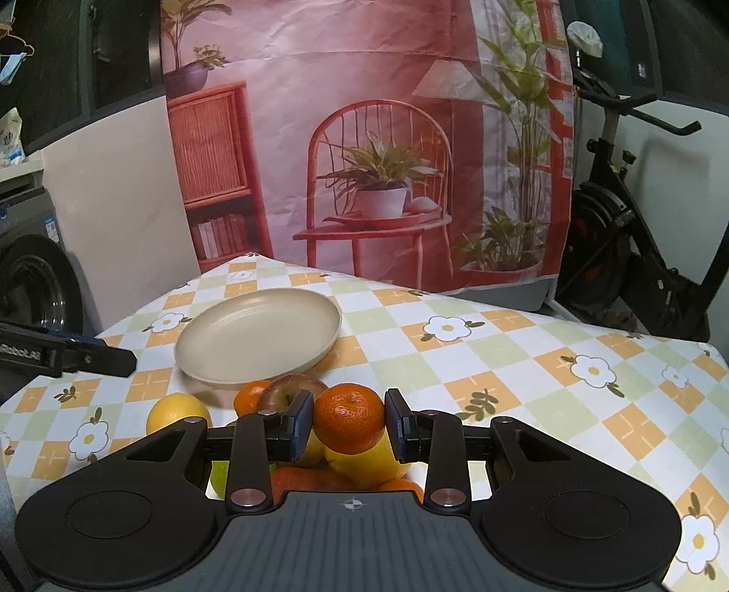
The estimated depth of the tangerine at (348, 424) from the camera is 5.2 in.
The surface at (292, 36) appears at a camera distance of 24.7 in.
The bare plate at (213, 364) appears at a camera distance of 14.2 in.
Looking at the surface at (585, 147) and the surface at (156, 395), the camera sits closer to the surface at (156, 395).
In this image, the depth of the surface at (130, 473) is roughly 2.2 in.
